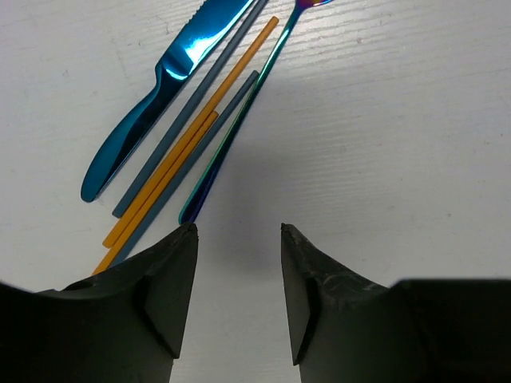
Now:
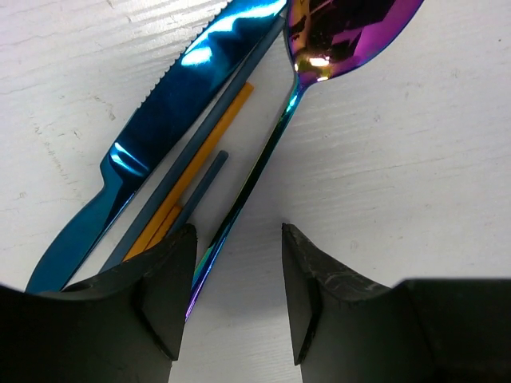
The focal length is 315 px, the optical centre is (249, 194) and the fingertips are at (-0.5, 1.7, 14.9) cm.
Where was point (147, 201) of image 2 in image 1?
[185, 101]
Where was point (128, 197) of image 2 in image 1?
[171, 97]
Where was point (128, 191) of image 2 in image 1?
[172, 91]
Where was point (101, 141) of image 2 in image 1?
[157, 51]
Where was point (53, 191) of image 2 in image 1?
[117, 91]
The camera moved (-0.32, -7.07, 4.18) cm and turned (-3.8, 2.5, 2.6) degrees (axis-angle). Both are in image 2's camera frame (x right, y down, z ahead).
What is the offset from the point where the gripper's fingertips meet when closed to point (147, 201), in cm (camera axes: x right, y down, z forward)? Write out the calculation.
Same point in image 1: (185, 101)
Lens distortion: small
Without the rotation = (185, 101) rotated by (3.8, -2.5, -2.6) degrees = (164, 80)
Disparity in y = 80 - 201 = -121 px
Pixels from centre = 80 - 194 = -114 px
Depth = (focal length × move down - pixels from centre × move ahead) / disparity = (315 × (-7.07) - (-114) × 4.18) / (-121) = (-2227.05 - (-476.52)) / (-121) = -1750.53 / (-121) = 14.5 cm
Right of the camera = (x - centre x) × depth / focal length = (147 - 249) × 14.5 / 315 = -4.7 cm
Down from the camera = (y - centre y) × depth / focal length = (201 - 194) × 14.5 / 315 = 0.3 cm
From the fingertips = (right, down, depth) - fingertips = (-4.7, 0.3, 14.5) - (-0.5, 1.7, 14.9) = (-4.2, -1.4, -0.4) cm
Between the fingers? maybe
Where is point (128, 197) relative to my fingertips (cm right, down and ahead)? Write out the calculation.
Same point in image 1: (171, 97)
Lens distortion: small
Without the rotation = (171, 97) rotated by (3.8, -2.5, -2.6) degrees = (149, 76)
Disparity in y = 76 - 197 = -121 px
Pixels from centre = 76 - 194 = -118 px
Depth = (focal length × move down - pixels from centre × move ahead) / disparity = (315 × (-7.07) - (-118) × 4.18) / (-121) = (-2227.05 - (-493.24)) / (-121) = -1733.81 / (-121) = 14.3 cm
Right of the camera = (x - centre x) × depth / focal length = (128 - 249) × 14.3 / 315 = -5.5 cm
Down from the camera = (y - centre y) × depth / focal length = (197 - 194) × 14.3 / 315 = 0.1 cm
From the fingertips = (right, down, depth) - fingertips = (-5.5, 0.1, 14.3) - (-0.5, 1.7, 14.9) = (-5.0, -1.6, -0.6) cm
Between the fingers? no
